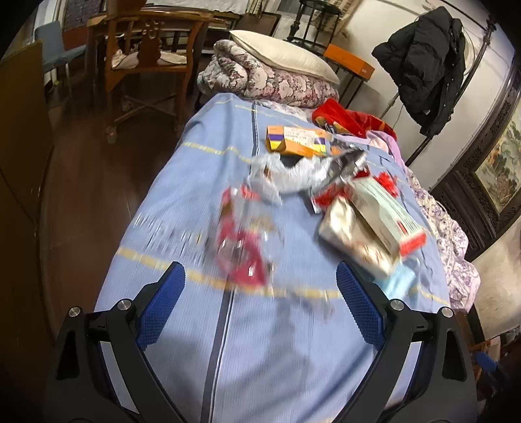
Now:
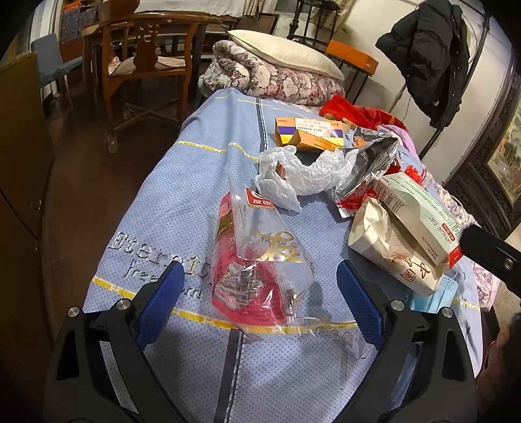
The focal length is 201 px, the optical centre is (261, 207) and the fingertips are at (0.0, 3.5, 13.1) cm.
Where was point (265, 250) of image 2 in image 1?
[253, 232]
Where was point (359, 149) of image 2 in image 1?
[333, 157]
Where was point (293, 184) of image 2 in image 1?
[276, 183]
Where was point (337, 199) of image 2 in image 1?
[312, 197]
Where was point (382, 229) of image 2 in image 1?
[345, 222]
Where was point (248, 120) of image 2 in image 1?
[244, 126]
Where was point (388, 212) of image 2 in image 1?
[354, 209]
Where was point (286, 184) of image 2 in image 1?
[271, 183]
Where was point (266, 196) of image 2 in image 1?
[255, 191]
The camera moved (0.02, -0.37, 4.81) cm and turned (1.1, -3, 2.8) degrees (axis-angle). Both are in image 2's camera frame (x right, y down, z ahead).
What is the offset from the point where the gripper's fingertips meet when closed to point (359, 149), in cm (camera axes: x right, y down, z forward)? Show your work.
Same point in image 1: (333, 157)
Lens distortion: too large to triangulate
Depth ~ 16.9 cm
Right of the camera ~ 9.3 cm
Down from the camera ~ -5.6 cm
Offset = (right, down, depth) - fingertips = (9.3, -5.6, 16.9) - (0.0, 3.5, 13.1) = (9.3, -9.1, 3.8) cm
Between the fingers? no
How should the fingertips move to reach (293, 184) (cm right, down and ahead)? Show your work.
Same point in image 1: (276, 183)
Lens distortion: small
Corrected for the turn = (276, 183) rotated by (-1.1, 3, -2.8) degrees = (285, 186)
Shift in x = 285 - 293 = -8 px, too small to triangulate
Depth ~ 16.4 cm
Right of the camera ~ 2.7 cm
Down from the camera ~ -2.0 cm
Offset = (right, down, depth) - fingertips = (2.7, -2.0, 16.4) - (0.0, 3.5, 13.1) = (2.7, -5.5, 3.3) cm
Between the fingers? no
